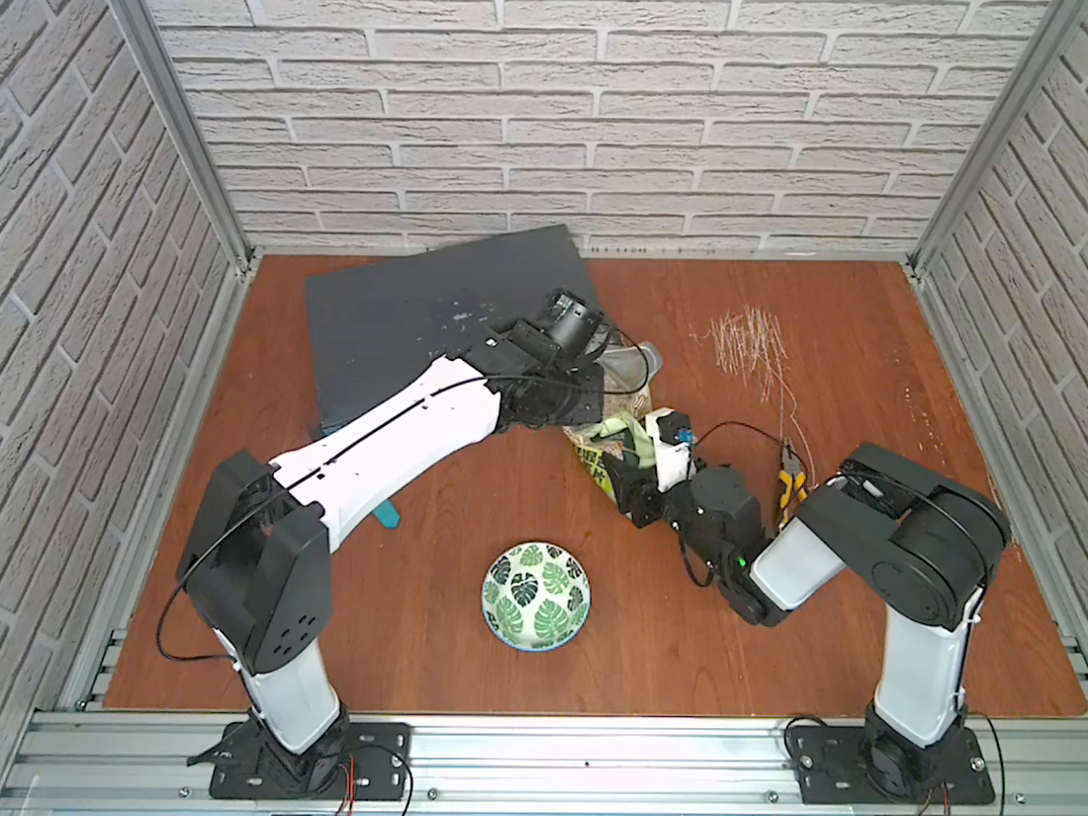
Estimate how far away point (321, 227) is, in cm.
123.3
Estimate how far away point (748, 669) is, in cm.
82.1
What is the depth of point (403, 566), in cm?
89.3
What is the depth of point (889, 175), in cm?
115.3
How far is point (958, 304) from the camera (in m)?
1.174
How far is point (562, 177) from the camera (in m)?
1.154
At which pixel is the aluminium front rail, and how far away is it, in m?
(542, 766), 0.774 m
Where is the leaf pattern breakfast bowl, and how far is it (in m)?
(536, 595), 0.858 m
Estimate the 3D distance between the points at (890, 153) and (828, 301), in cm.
24.8
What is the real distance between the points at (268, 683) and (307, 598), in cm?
12.2
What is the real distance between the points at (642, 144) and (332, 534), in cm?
80.7
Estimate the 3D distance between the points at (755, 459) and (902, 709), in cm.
39.2
